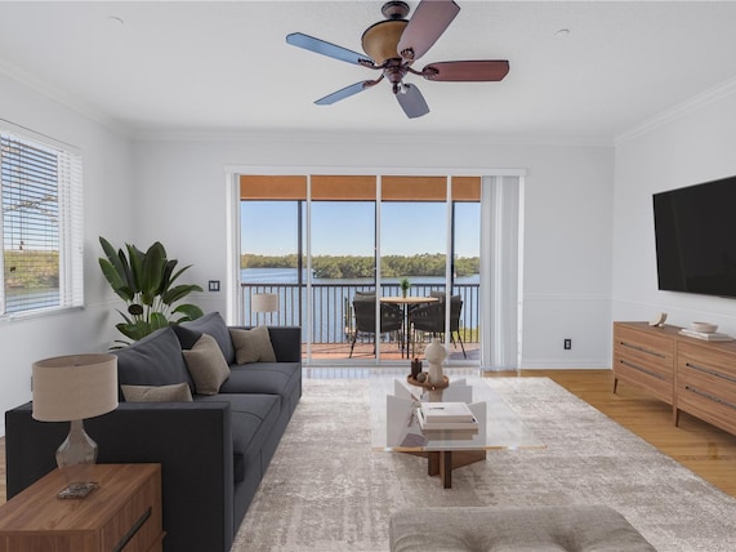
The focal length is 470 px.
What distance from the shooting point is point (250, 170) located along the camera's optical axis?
5800 millimetres

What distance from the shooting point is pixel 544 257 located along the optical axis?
5875mm

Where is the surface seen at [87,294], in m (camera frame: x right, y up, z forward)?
(-2.83, -0.19, 4.84)

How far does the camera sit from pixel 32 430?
202 centimetres

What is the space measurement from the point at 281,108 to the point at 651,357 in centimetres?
418

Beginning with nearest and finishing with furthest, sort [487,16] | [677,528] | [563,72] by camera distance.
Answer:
[677,528]
[487,16]
[563,72]

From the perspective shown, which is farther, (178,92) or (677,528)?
(178,92)

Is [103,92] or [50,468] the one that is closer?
[50,468]

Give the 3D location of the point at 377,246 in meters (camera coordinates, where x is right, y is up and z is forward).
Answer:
(0.12, 0.37, 6.14)

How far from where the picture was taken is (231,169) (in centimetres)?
576

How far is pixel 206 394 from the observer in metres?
3.21

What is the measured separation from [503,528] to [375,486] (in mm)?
1392

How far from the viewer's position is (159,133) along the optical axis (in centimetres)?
568

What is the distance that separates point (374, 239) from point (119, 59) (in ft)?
11.2

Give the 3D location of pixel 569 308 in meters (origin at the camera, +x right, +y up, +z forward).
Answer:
(2.52, -0.41, 5.89)

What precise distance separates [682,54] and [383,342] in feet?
15.3

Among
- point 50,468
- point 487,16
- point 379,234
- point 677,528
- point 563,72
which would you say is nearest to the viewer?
point 50,468

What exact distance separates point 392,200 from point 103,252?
133 inches

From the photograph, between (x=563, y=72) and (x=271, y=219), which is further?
(x=271, y=219)

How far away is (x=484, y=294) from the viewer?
5.92 m

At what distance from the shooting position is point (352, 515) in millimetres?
2527

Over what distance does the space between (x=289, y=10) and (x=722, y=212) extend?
3.65 m

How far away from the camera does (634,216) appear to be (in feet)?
17.6
